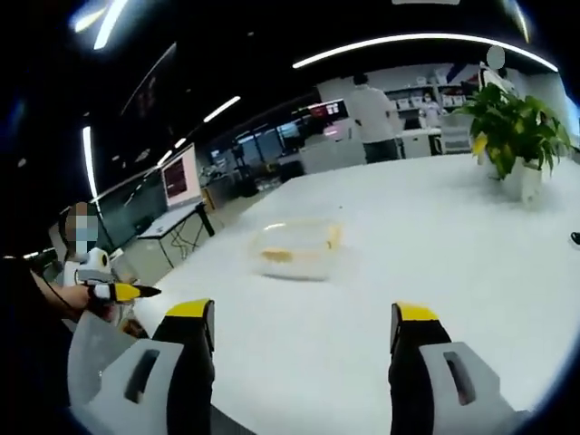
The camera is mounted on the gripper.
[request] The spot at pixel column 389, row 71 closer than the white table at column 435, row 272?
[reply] No.
